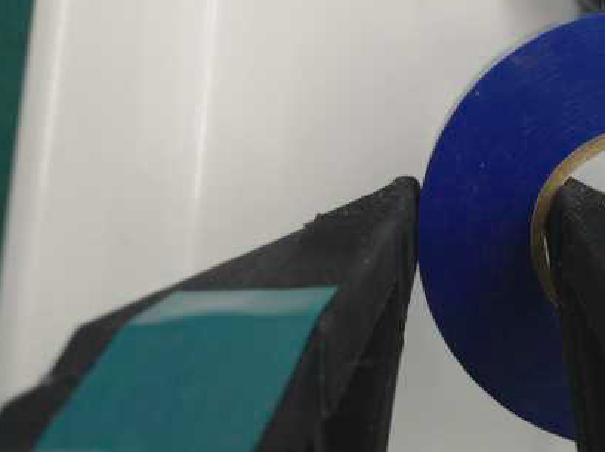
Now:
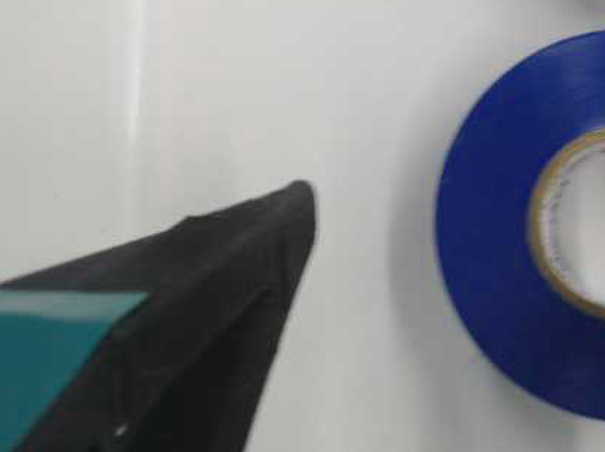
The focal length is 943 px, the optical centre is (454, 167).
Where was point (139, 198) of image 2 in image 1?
[201, 247]
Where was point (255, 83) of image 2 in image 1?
[312, 142]
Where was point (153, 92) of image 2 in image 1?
[217, 149]
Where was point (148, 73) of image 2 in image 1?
[213, 131]
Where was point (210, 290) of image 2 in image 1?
on the gripper
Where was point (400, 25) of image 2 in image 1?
[447, 91]
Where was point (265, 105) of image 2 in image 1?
[321, 163]
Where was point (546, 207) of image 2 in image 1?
hidden
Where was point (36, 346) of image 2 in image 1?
on the gripper
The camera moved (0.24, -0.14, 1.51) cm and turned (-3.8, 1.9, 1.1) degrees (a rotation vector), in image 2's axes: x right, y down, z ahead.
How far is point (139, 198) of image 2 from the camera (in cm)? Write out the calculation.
Same point in image 1: (201, 247)
Lens distortion: small
Corrected for the turn = (201, 247) rotated by (3.8, -1.9, -1.1) degrees = (169, 190)
Disparity in x = 169 − 139 = 30 px
Pixels from centre = 169 − 454 = -285 px
Depth = (focal length × move right − pixels from centre × move ahead) / disparity = (943 × 0.24 − (-285) × 1.51) / 30 = (226.32 − (-430.35)) / 30 = 656.67 / 30 = 21.9 cm
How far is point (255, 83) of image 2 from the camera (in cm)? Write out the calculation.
Same point in image 1: (312, 142)
Lens distortion: small
Corrected for the turn = (312, 142) rotated by (3.8, -1.9, -1.1) degrees = (278, 82)
Disparity in x = 278 − 255 = 23 px
Pixels from centre = 278 − 454 = -176 px
Depth = (focal length × move right − pixels from centre × move ahead) / disparity = (943 × 0.24 − (-176) × 1.51) / 23 = (226.32 − (-265.76)) / 23 = 492.08 / 23 = 21.4 cm
